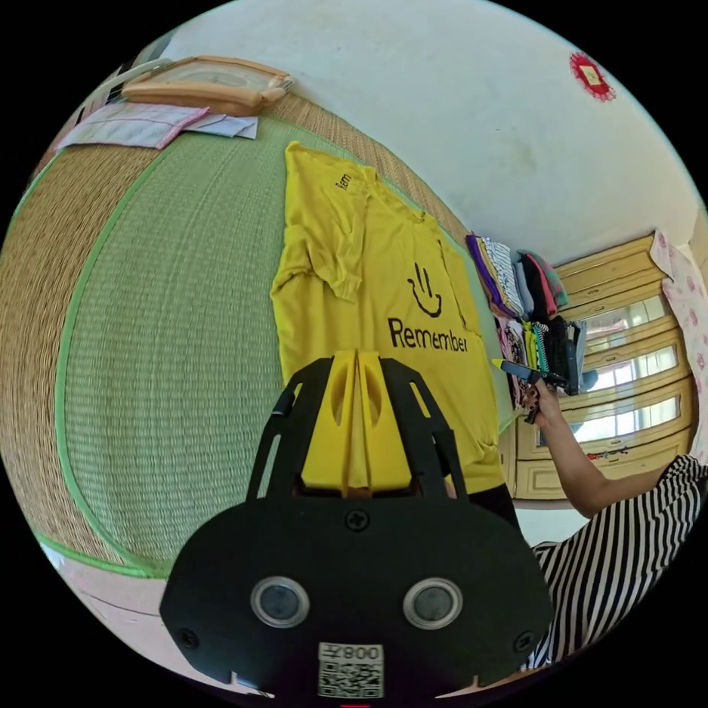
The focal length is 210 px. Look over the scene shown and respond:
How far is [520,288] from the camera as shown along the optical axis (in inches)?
45.09

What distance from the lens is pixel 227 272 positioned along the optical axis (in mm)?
196

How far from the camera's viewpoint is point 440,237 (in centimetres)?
62.4

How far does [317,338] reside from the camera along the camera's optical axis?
243 millimetres

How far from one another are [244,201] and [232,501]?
34.9 cm

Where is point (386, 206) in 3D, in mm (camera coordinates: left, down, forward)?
(-78, -358, 439)

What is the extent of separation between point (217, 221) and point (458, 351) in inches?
21.60

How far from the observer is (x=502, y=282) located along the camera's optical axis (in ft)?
2.670

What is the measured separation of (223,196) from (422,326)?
407 millimetres

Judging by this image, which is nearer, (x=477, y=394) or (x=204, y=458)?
(x=204, y=458)

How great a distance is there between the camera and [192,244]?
0.171 meters

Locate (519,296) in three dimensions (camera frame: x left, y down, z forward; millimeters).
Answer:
(-1125, -398, 1151)

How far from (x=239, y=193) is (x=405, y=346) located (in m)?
0.352

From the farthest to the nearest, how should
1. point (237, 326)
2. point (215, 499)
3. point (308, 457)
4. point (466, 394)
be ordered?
point (466, 394) → point (237, 326) → point (215, 499) → point (308, 457)

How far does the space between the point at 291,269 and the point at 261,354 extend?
0.102 metres

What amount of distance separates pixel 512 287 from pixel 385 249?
89.7 cm

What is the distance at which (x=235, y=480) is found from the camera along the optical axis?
0.507 feet

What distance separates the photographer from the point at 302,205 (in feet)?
0.836

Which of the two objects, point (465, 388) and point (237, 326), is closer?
point (237, 326)

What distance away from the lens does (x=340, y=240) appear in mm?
300

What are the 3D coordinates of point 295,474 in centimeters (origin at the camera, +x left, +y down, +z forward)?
(2.0, 3.9, 6.2)

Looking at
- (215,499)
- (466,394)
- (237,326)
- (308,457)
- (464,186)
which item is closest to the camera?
(308,457)

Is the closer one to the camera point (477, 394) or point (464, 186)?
point (477, 394)
